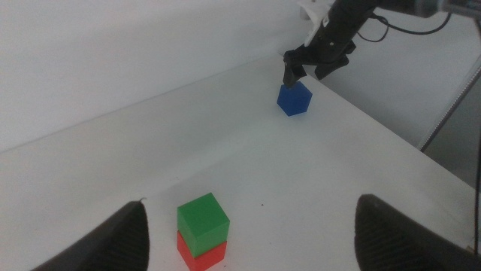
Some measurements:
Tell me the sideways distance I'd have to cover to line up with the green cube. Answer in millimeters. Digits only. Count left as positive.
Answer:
50
